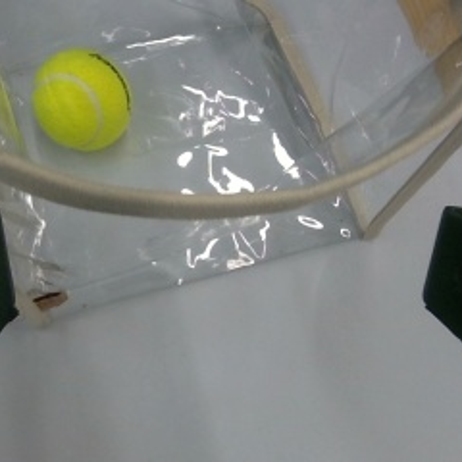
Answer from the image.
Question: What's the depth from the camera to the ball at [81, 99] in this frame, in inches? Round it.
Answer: Approx. 10 inches

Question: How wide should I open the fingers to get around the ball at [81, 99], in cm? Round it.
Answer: Approx. 7 centimeters

